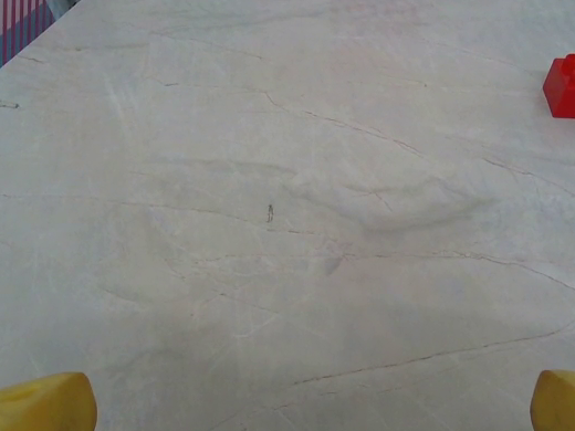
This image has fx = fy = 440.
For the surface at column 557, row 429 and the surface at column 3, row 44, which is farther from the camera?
In this photo, of the surface at column 557, row 429 and the surface at column 3, row 44, the more distant one is the surface at column 3, row 44.

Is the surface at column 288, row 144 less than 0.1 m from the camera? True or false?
false

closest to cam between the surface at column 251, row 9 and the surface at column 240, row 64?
Weighing the surface at column 251, row 9 against the surface at column 240, row 64 for camera distance, the nearer is the surface at column 240, row 64.

